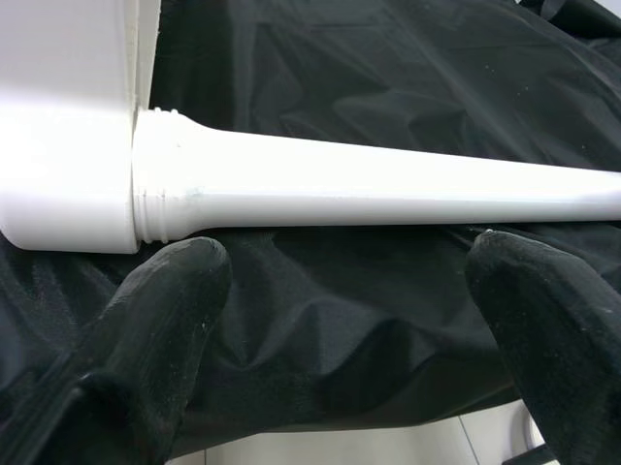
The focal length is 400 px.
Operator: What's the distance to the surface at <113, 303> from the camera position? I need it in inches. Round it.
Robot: 3 inches.
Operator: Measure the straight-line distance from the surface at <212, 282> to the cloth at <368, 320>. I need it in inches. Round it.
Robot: 3 inches.
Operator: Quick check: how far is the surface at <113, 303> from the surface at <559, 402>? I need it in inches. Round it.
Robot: 3 inches.
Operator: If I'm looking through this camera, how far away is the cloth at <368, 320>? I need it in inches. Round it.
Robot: 5 inches.
